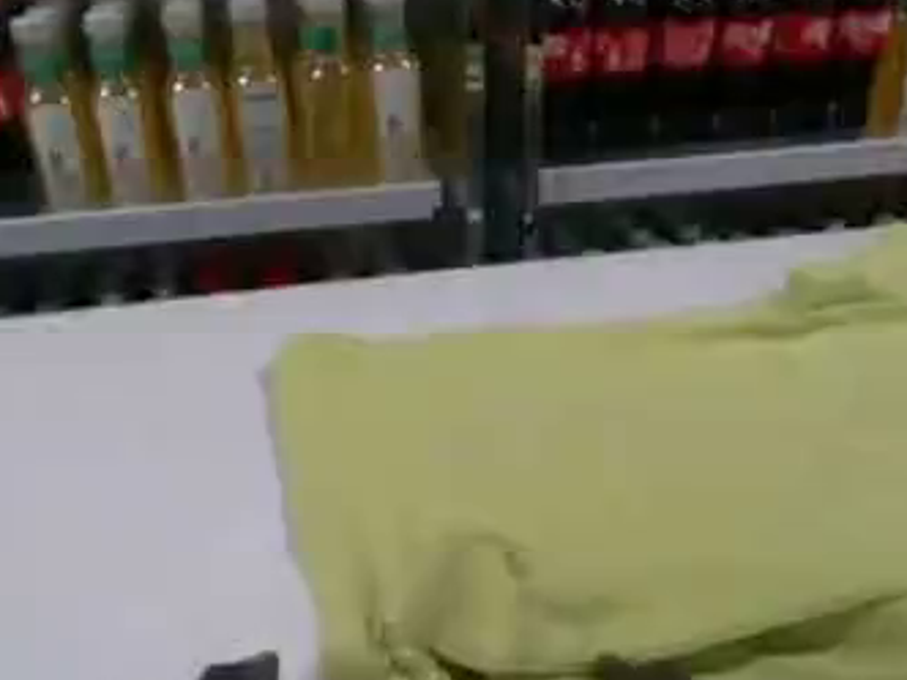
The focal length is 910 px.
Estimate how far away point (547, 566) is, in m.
0.288
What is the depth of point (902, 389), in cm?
38.4
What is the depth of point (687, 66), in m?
1.019
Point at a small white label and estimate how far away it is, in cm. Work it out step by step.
Position in the image: (47, 116)
Edge pixels: (47, 105), (68, 210)
Size in pixels = √((68 - 47)² + (210 - 105)²) = 107 px
True size ≈ 10.6 cm
Distance from the camera = focal length × true size / size in pixels = 910 × 10.6 / 107 = 90.1 cm
